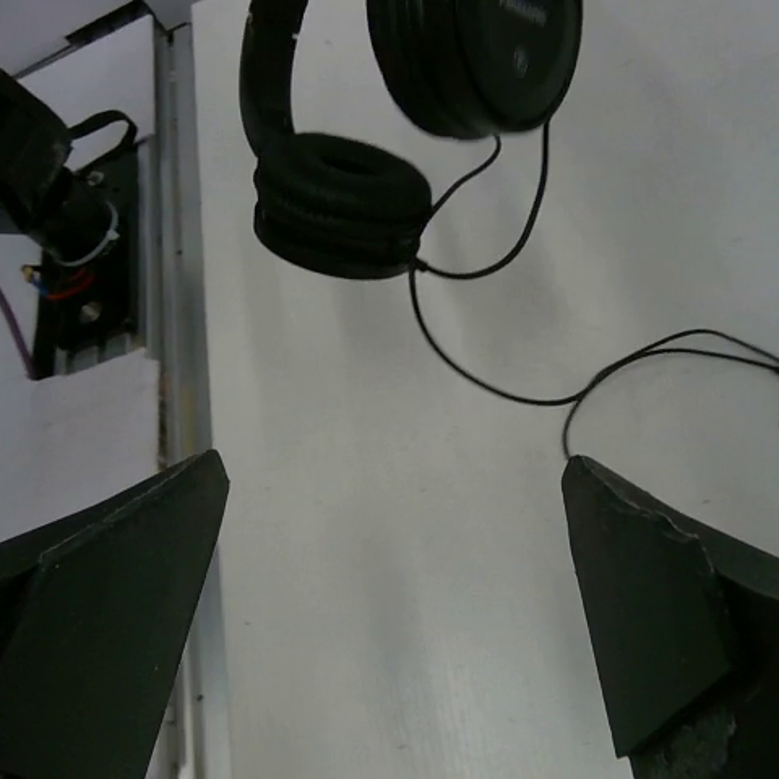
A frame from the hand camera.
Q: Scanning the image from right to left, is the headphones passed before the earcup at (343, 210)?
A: yes
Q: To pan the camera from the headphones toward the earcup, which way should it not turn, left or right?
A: right
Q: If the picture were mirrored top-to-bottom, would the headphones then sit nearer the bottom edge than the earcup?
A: yes
